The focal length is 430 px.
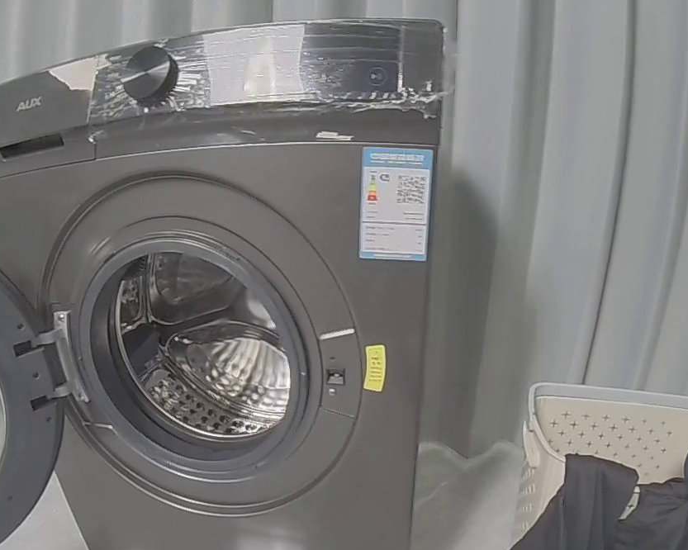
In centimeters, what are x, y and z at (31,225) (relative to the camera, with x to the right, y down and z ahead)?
(-40.5, -8.0, 50.9)

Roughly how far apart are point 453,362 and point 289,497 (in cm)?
56.0

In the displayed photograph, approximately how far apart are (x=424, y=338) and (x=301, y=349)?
5.47 inches

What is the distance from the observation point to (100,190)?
48.1cm

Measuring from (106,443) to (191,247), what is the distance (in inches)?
13.45

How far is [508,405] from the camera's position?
3.276 feet

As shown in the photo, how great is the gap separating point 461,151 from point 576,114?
0.874 ft

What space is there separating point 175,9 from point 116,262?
2.479 feet

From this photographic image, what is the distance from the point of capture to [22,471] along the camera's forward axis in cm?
47.8

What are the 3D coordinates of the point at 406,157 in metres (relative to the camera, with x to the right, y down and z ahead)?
(0.059, -0.116, 0.419)

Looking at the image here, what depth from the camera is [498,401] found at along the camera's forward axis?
0.984 metres

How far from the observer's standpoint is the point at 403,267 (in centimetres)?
44.1

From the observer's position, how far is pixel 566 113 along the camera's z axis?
854 mm

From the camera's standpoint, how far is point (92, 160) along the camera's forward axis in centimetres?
47.4

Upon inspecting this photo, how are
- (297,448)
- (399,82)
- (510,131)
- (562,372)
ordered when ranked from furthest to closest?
(562,372)
(510,131)
(297,448)
(399,82)

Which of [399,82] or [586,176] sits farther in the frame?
[586,176]

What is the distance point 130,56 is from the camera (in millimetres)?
448

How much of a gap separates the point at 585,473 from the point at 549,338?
20.37 inches

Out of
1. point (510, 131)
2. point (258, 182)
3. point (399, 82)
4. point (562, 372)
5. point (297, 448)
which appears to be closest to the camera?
point (399, 82)

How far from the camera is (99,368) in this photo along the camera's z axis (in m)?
0.551

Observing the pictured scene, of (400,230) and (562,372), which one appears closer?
(400,230)

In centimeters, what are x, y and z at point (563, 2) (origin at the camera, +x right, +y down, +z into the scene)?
(45.8, -63.0, 82.5)

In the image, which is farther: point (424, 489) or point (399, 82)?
point (424, 489)
